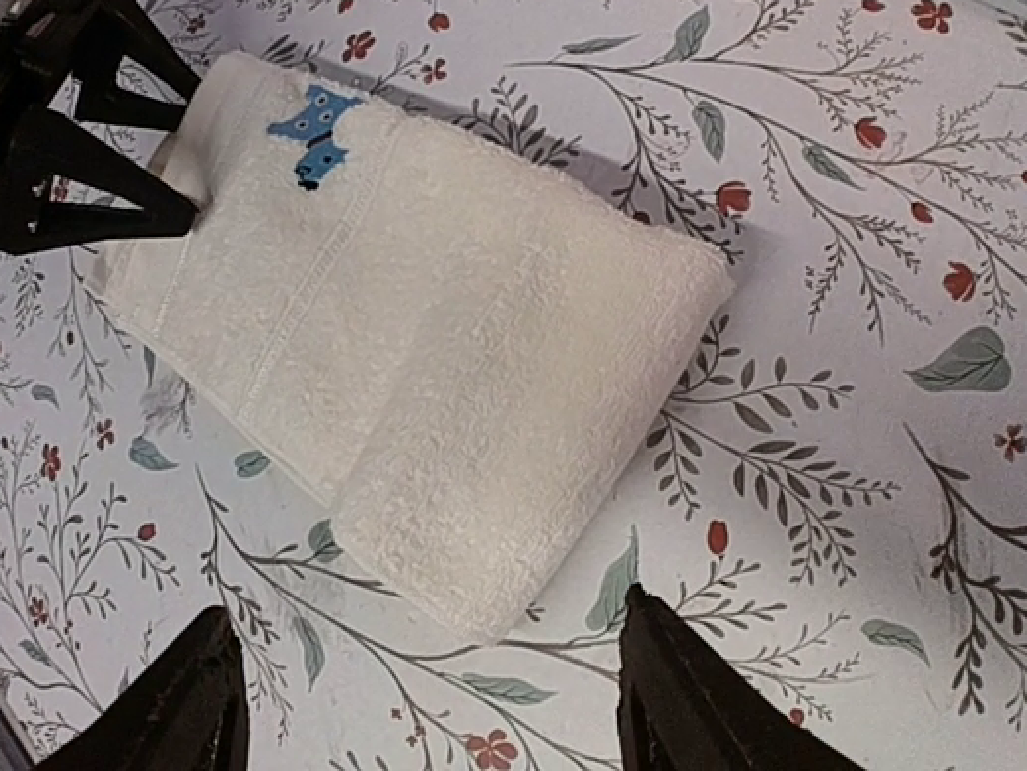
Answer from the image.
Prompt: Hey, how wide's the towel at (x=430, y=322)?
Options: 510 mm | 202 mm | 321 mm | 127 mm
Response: 127 mm

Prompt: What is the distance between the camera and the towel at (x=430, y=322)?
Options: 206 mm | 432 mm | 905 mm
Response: 206 mm

